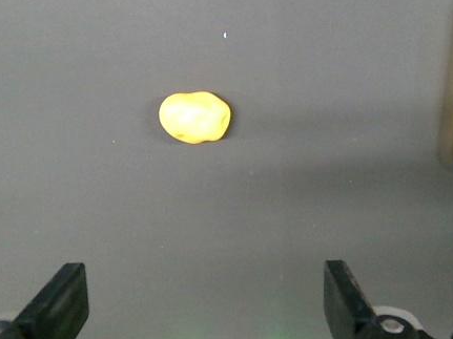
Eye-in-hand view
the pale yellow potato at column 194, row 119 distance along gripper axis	36.2 cm
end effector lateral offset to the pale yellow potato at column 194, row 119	left: 3.8 cm
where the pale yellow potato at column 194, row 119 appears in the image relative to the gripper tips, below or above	above
